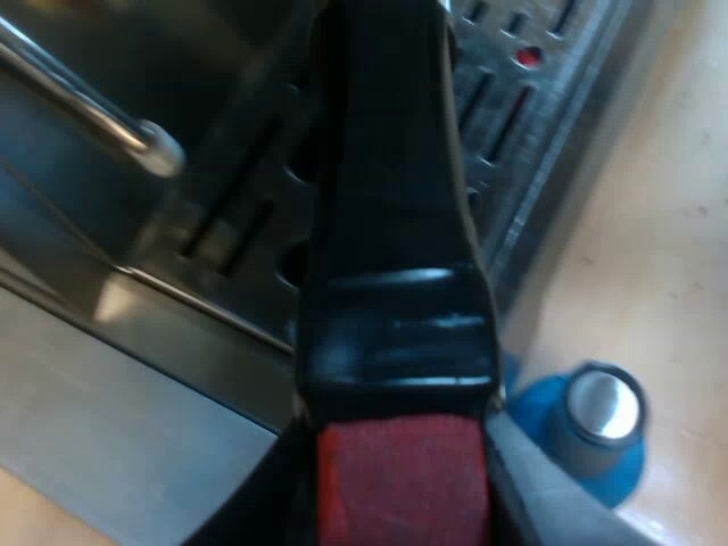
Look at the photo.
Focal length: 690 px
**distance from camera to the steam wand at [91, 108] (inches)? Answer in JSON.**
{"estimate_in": 7.5}

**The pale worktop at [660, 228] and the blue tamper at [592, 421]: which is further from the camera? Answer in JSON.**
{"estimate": "pale worktop"}

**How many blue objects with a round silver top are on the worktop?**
There is one blue object with a round silver top.

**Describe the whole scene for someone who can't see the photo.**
A long, glossy black object runs down the middle of the view, with a red block at its lower end. Behind it is a metal machine with a slotted tray and a shiny metal tube at the upper left. A pale worktop lies to the right, where a blue item with a round silver top is standing.

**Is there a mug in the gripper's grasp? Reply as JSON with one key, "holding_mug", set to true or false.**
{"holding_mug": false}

